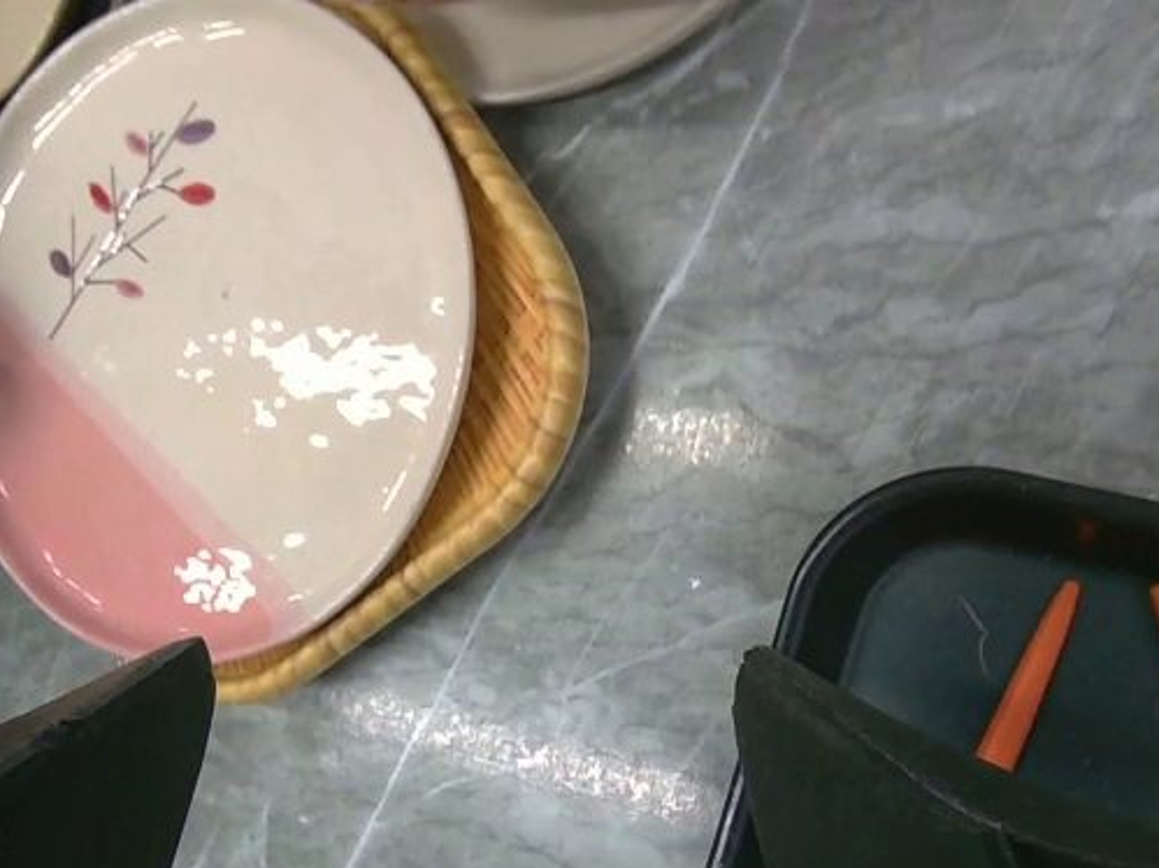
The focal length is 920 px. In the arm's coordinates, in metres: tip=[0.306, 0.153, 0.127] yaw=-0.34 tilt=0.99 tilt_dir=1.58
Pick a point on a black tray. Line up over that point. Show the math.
Black tray: at (916, 602)
Spot straight below the gripper: (681, 630)
Error right in the picture ≈ 0.060 m
Error up in the picture ≈ 0.008 m
Picture right, in the arm's axes = (cos(yaw), sin(yaw)) = (cos(-0.34), sin(-0.34)) = (0.943, -0.333)
Picture up, in the arm's axes = (-sin(yaw), cos(yaw)) = (0.333, 0.943)
Move = error right × picture right + error up × picture up = 0.060 × (0.943, -0.333) + 0.008 × (0.333, 0.943) = (0.059, -0.012) m
Goal = tip + move = (0.306, 0.153) + (0.059, -0.012) = (0.365, 0.141) m
Length of the move = √(0.059² + (-0.012)²) = 0.060 m
Lined up before the move (within 0.02 m)? 0.060 ≥ 0.02, so no
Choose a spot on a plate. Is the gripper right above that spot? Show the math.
Plate: at (210, 314)
Spot straight below the gripper: (681, 630)
Error right in the picture ≈ -0.138 m
Error up in the picture ≈ 0.097 m
Picture right, in the arm's axes = (cos(yaw), sin(yaw)) = (cos(-0.34), sin(-0.34)) = (0.943, -0.333)
Picture up, in the arm's axes = (-sin(yaw), cos(yaw)) = (0.333, 0.943)
Move = error right × picture right + error up × picture up = -0.138 × (0.943, -0.333) + 0.097 × (0.333, 0.943) = (-0.098, 0.137) m
Goal = tip + move = (0.306, 0.153) + (-0.098, 0.137) = (0.208, 0.290) m
Length of the move = √((-0.098)² + 0.137²) = 0.168 m
Lined up (within 0.02 m)? 0.168 ≥ 0.02, so no
